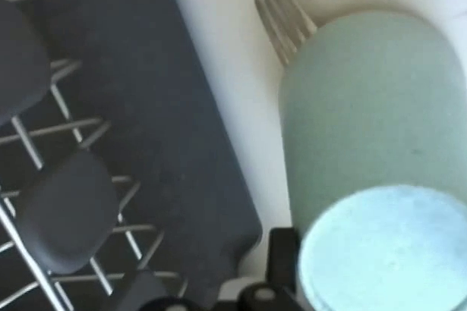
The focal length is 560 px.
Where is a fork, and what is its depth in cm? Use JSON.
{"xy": [287, 23], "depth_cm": 26.9}
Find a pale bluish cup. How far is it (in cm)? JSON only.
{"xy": [389, 208], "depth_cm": 14.0}
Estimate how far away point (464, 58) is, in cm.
25.7
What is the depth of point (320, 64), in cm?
17.8
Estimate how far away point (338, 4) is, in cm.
25.9
